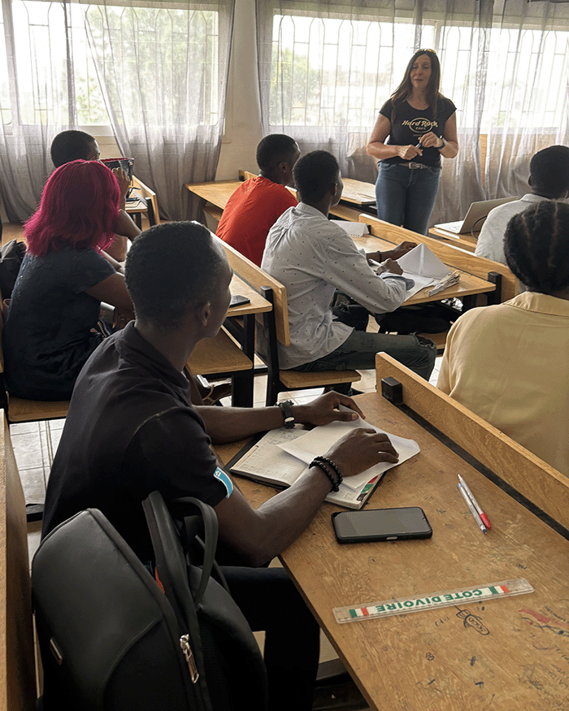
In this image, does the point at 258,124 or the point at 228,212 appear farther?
the point at 258,124

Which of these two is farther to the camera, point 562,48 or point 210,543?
point 562,48

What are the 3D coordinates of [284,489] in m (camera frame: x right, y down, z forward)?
(0.00, 0.27, 1.30)

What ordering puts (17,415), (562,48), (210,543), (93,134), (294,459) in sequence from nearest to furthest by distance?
(210,543), (294,459), (17,415), (93,134), (562,48)

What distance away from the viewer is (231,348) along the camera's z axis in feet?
8.39

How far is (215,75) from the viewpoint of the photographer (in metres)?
5.11

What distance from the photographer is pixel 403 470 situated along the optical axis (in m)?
1.33

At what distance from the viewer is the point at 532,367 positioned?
1.40 metres

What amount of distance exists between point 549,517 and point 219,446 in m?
0.71

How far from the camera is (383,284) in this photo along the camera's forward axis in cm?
241

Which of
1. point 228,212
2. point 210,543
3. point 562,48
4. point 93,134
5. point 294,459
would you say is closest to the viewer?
point 210,543

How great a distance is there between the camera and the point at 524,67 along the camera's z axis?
620cm

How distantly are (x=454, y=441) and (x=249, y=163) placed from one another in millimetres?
4584

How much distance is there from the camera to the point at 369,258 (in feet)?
9.83

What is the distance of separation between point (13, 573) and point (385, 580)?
0.58 m

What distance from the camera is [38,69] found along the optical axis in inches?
179

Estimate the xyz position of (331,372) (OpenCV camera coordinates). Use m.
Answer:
(0.19, 0.07, 2.53)

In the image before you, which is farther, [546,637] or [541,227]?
[541,227]

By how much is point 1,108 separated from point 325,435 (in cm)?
424

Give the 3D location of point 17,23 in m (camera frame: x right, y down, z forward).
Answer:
(-1.85, -2.31, 4.41)

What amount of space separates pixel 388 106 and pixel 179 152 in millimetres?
1921

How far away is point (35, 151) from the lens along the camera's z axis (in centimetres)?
467

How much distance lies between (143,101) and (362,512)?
14.8ft
